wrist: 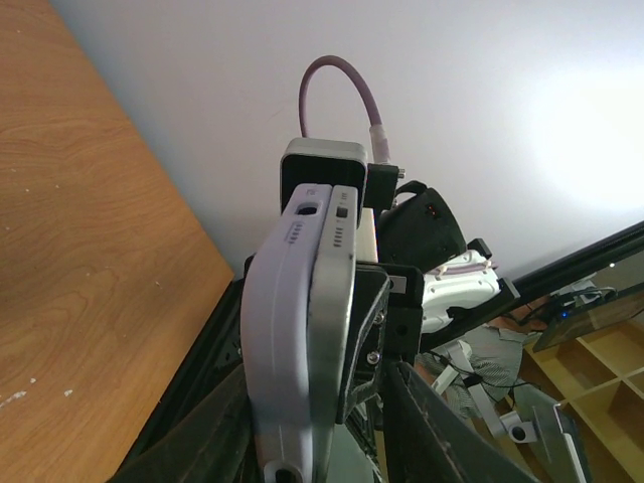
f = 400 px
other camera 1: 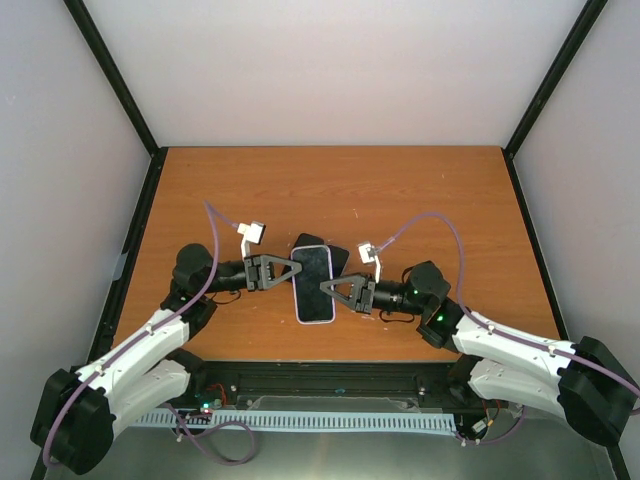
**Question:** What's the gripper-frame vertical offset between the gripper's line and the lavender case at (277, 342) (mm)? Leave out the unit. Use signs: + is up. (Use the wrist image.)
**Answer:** 21

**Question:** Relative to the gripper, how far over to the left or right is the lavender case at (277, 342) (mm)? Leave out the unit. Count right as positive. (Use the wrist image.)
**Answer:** -9

